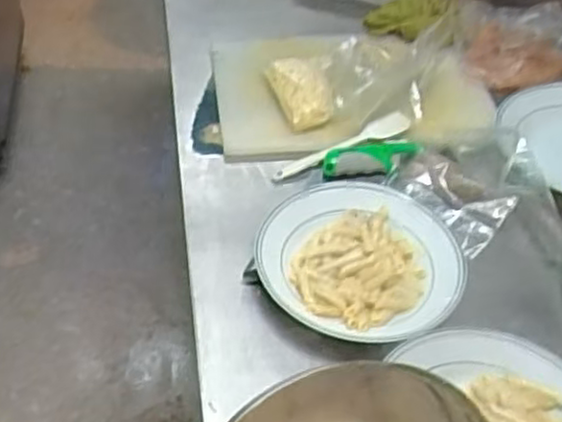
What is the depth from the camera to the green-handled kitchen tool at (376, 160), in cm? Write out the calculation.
Opposite edges: (322, 161), (418, 152)
Real span across the line of sight ~ 12.4 cm
Span in the image = sqrt((418 - 322)**2 + (161 - 152)**2) = 96 px
Focal length ~ 720 px
Depth = focal length * real span / span in the image = 720 * 12.4 / 96 = 93.0 cm
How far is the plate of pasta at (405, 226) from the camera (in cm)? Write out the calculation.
Opposite edges: (254, 264), (467, 264)
Real span across the line of sight ~ 24.1 cm
Span in the image = 467 - 254 = 213 px
Depth = focal length * real span / span in the image = 720 * 24.1 / 213 = 81.5 cm
